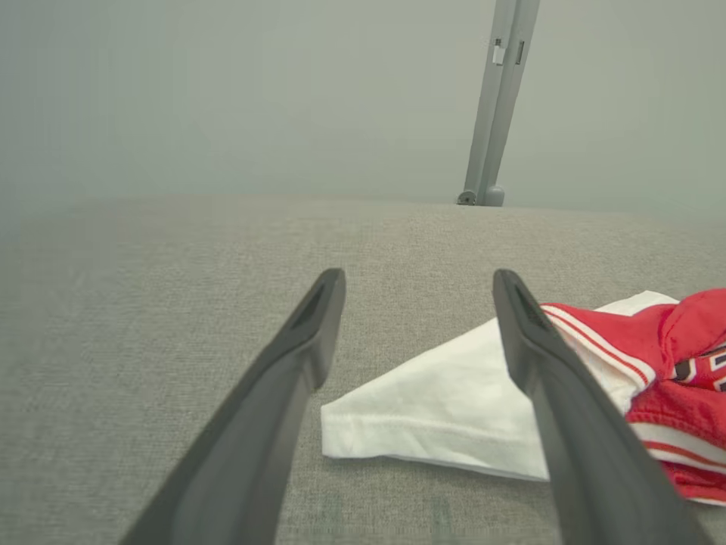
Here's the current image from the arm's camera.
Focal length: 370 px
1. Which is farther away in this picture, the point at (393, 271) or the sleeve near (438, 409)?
The point at (393, 271)
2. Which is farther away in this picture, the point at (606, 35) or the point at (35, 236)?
The point at (606, 35)
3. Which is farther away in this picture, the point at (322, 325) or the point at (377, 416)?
The point at (377, 416)
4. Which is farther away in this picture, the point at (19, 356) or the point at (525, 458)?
The point at (19, 356)
